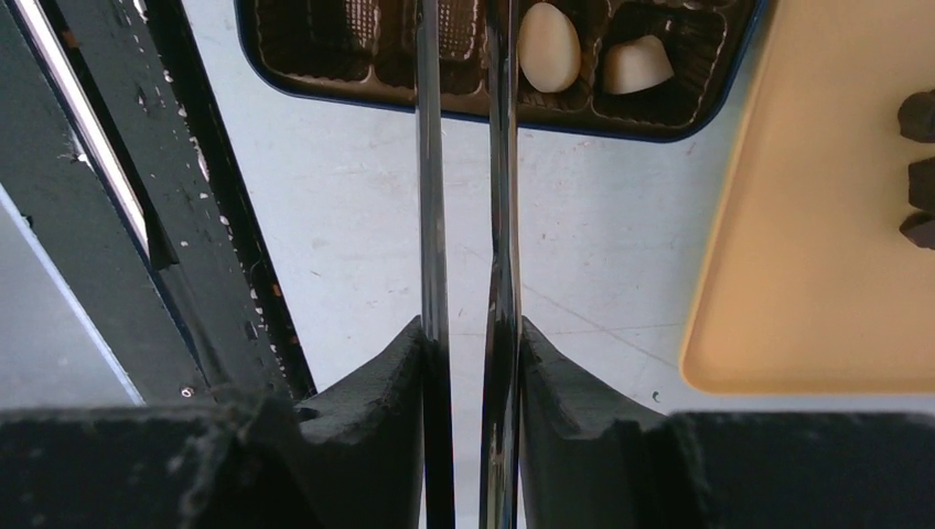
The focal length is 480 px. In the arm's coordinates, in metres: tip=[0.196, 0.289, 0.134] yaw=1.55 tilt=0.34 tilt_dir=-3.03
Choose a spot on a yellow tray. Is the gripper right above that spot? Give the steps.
Yellow tray: at (813, 324)
Going straight down, the gripper lands at: (482, 176)
Error right in the image ≈ 0.213 m
Error up in the image ≈ -0.100 m
Image right, in the arm's axes = (cos(yaw), sin(yaw)) = (cos(1.55), sin(1.55)) = (0.021, 1.000)
Image up, in the arm's axes = (-sin(yaw), cos(yaw)) = (-1.000, 0.021)
Move = error right * image right + error up * image up = 0.213 * (0.021, 1.000) + (-0.100) * (-1.000, 0.021) = (0.104, 0.211) m
Target = tip + move = (0.196, 0.289) + (0.104, 0.211) = (0.300, 0.500) m
Distance to move = sqrt(0.104^2 + 0.211^2) = 0.235 m
Lined up (within 0.02 m)? 0.235 >= 0.02, so no
